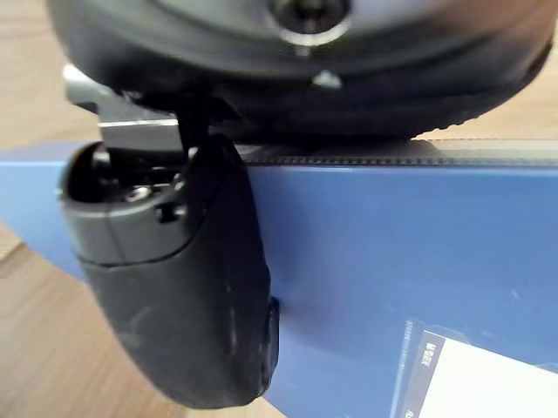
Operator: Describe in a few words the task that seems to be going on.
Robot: handling a blue folder or binder
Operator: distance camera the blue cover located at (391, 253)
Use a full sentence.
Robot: The blue cover located at (391, 253) sits 7.2 cm from the camera.
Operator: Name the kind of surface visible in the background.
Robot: light wood-look surface
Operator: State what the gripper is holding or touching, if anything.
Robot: a blue folder or binder
